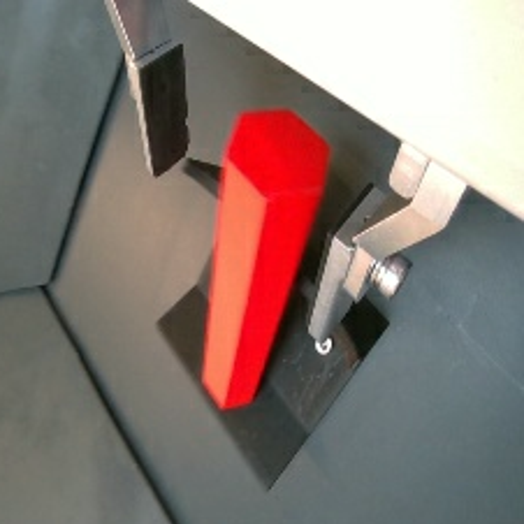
### What's the bar's width, in cm? Roughly is fine. Use a full sentence.
In reality, the bar is 4 cm wide.

### What's the biggest dimension of the bar, in cm? Roughly is fine. Use a full sentence.
Taking its longest dimension, the bar measures about 15 cm.

### how far away is the dark fixture at (279, 399) from the bar at (258, 256)
Report lengths in cm. Roughly is fine. Use a full sentence.
As the crow flies, the bar to the dark fixture is 13 cm.

### What distance is the bar from the camera at, in cm? Roughly is fine. Use a full sentence.
From the lens, the bar is about 14 cm away.

